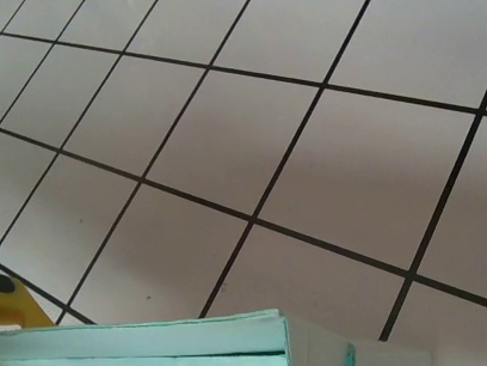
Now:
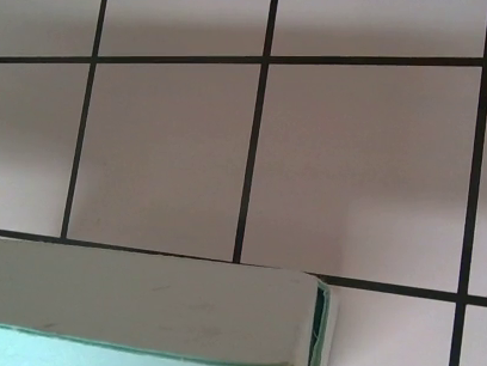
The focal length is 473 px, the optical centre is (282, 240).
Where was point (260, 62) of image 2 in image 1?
[475, 113]
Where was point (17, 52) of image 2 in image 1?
[259, 69]
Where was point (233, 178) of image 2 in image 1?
[427, 201]
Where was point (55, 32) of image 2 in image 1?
[296, 61]
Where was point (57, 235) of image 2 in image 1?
[250, 213]
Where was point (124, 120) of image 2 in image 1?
[337, 135]
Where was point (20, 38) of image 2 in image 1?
[265, 60]
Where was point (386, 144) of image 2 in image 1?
out of view
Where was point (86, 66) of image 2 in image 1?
[315, 89]
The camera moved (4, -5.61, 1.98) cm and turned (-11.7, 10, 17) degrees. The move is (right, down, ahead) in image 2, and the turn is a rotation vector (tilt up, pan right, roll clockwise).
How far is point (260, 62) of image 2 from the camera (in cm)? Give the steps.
In image 1: (475, 113)
Lens distortion: small
With the camera's turn undone = (475, 113) rotated by (11.7, -10, -17) degrees = (337, -30)
Parallax in y = -30 − 62 = -92 px
Pixels from centre = -30 − 240 = -270 px
Depth = (focal length × move down − pixels from centre × move ahead) / parallax = (473 × (-5.61) − (-270) × 1.98) / (-92) = (-2653.53 − (-534.6)) / (-92) = -2118.93 / (-92) = 23.0 cm
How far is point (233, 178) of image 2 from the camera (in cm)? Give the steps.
In image 1: (427, 201)
Lens distortion: small
With the camera's turn undone = (427, 201) rotated by (11.7, -10, -17) degrees = (314, 75)
Parallax in y = 75 − 178 = -103 px
Pixels from centre = 75 − 240 = -165 px
Depth = (focal length × move down − pixels from centre × move ahead) / parallax = (473 × (-5.61) − (-165) × 1.98) / (-103) = (-2653.53 − (-326.7)) / (-103) = -2326.83 / (-103) = 22.6 cm
